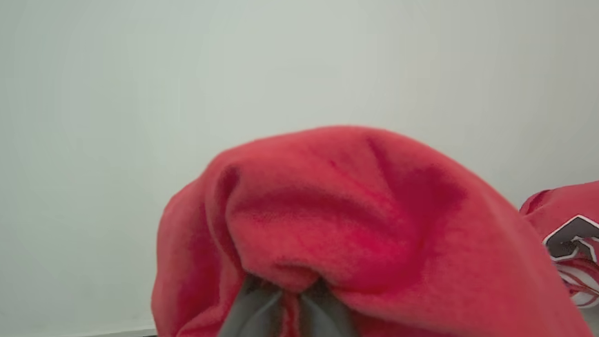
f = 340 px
Could you estimate how far point 152,34 is from the camera?
A) 12.7 inches B) 25.6 inches C) 6.3 inches D) 51.6 inches
B) 25.6 inches
Compared with point 185,31, is point 10,302 farther from the camera?
A) Yes B) No
A) Yes
Distance between point 504,99 and point 595,72 please
A) 7.2 inches B) 3.7 inches
A) 7.2 inches
Determine the distance from point 116,74 to point 10,302.
A) 11.9 inches B) 25.3 inches
B) 25.3 inches
how far point 152,34 from point 185,31
A) 1.2 inches B) 0.6 inches C) 2.4 inches
C) 2.4 inches
Give the depth of point 443,123 relative to the camera.
A) 16.1 inches B) 9.5 inches C) 27.1 inches
C) 27.1 inches
